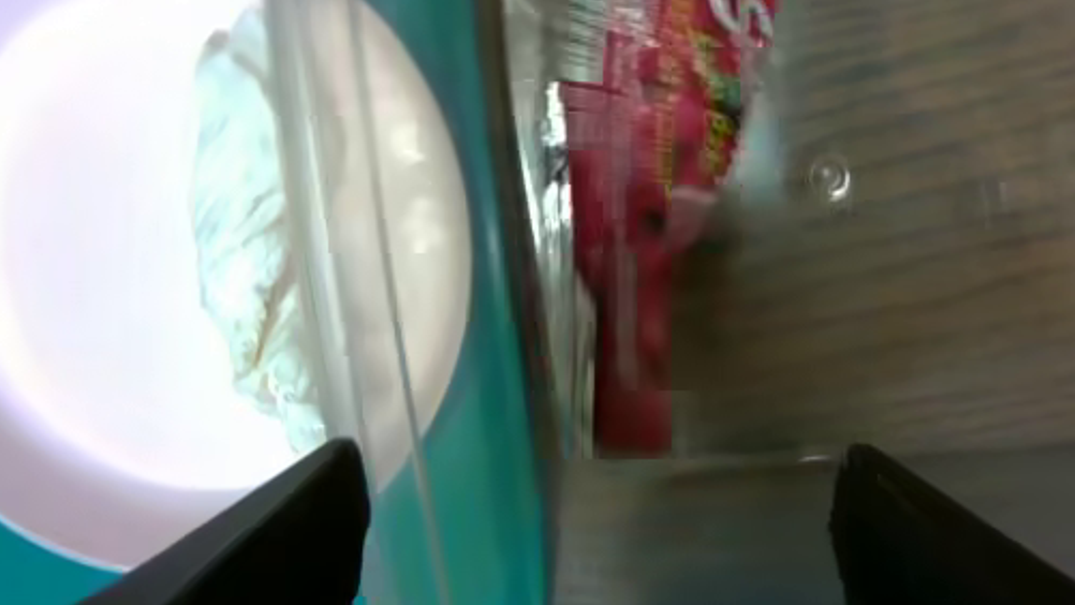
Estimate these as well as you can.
In this photo, would you say the white tissue is down or up from the red wrapper?
[a] down
[b] up
Answer: [a]
Against the red wrapper, is the white tissue positioned right or left in this shot?
[a] left
[b] right
Answer: [a]
